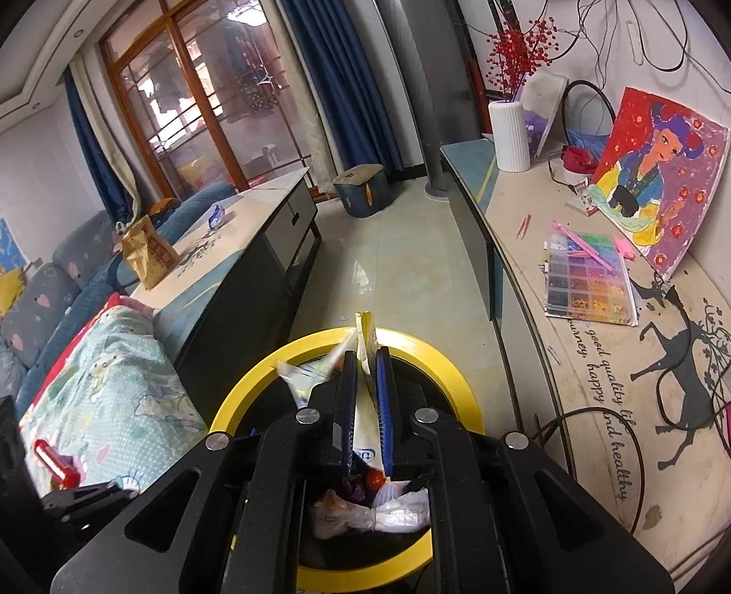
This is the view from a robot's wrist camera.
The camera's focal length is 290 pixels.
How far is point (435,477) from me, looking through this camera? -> approximately 0.06 m
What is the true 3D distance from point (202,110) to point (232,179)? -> approximately 0.69 m
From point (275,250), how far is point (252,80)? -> approximately 1.71 m
